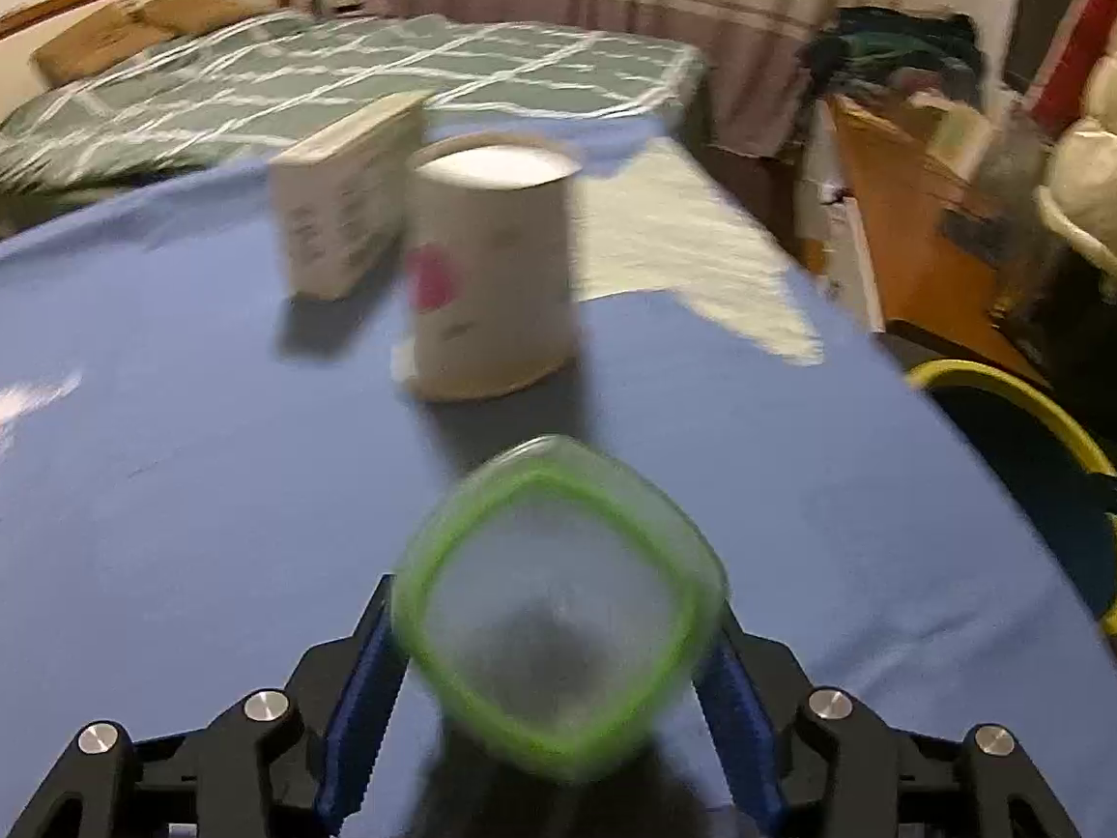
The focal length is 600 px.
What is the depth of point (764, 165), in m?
2.503
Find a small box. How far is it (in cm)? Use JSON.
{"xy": [337, 189], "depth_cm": 22.9}
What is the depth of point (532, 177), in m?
0.174
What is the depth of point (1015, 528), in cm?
19.7
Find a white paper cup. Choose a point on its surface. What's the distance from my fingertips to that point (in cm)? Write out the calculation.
Where the fingertips would meet: pixel (536, 600), depth ~ 13.1 cm
White paper cup: pixel (487, 260), depth ~ 18.6 cm
Ahead = object depth - fingertip depth = 18.6 - 13.1 = 5.5 cm
Right of the fingertips ~ -1.6 cm
Down from the fingertips ~ -9.5 cm
Distance = sqrt(ahead**2 + right**2 + down**2) = sqrt(5.5**2 + (-1.6)**2 + (-9.5)**2) = 11.1 cm
